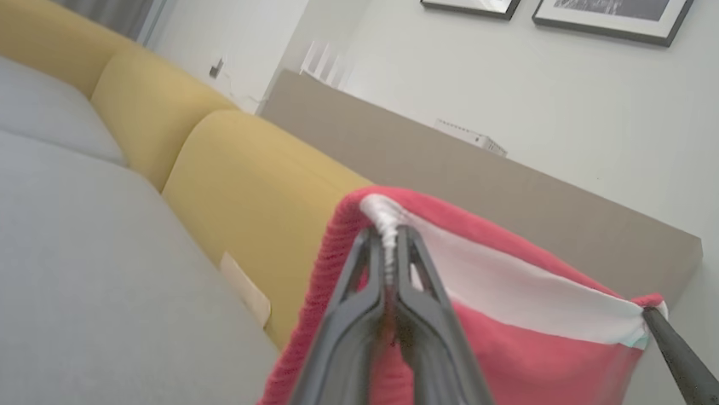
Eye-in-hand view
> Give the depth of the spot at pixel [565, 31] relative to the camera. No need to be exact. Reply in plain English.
I'd say 4 ft.
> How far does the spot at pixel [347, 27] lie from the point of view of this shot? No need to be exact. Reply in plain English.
Estimated at 6 ft.
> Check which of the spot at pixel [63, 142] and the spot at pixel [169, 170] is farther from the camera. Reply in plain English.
the spot at pixel [169, 170]
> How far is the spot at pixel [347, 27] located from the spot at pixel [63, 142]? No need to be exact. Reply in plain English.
Around 4 ft, point to point.
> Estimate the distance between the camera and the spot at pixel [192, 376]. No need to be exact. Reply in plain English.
Roughly 2 ft.
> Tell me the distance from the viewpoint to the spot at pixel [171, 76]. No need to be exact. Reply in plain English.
The depth is 6 ft.
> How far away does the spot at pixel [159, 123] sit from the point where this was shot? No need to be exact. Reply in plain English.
Around 5 ft.
